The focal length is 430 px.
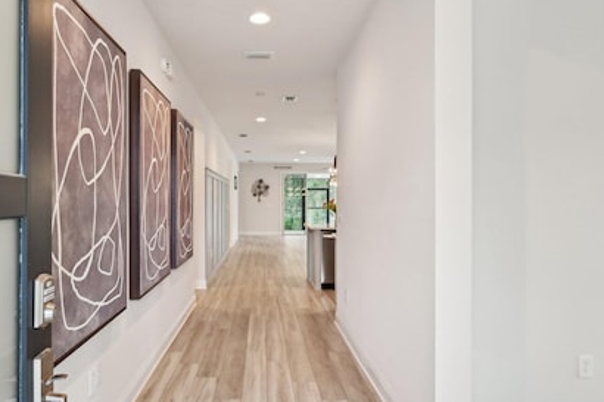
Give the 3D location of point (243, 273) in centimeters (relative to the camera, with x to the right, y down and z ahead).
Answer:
(-103, 127, 749)

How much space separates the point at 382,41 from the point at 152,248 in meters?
2.04

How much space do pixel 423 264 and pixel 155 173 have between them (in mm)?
1917

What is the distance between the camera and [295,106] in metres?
6.08

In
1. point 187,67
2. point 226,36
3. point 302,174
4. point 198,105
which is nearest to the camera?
point 226,36

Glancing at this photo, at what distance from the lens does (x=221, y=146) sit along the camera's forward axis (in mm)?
8469

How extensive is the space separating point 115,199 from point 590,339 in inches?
102

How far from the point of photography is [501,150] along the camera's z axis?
7.51ft

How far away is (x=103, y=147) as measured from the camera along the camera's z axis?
206 cm

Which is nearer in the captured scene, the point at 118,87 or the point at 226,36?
the point at 118,87

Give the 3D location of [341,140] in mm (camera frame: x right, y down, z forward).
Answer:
(384, -608, 4417)

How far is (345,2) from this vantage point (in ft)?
9.76

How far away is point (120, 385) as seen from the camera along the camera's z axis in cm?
236

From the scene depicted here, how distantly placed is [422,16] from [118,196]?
71.0 inches

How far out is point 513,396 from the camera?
7.49 feet

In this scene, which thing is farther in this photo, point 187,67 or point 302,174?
point 302,174

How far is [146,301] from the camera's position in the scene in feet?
9.64

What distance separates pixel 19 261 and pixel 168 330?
306 cm

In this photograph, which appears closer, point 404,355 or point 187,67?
point 404,355

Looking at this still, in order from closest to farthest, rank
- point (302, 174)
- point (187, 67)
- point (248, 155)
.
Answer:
point (187, 67)
point (248, 155)
point (302, 174)

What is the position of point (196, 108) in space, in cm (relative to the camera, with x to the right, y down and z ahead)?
(-129, -112, 520)

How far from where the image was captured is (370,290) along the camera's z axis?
3152 mm

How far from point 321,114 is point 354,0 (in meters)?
3.64
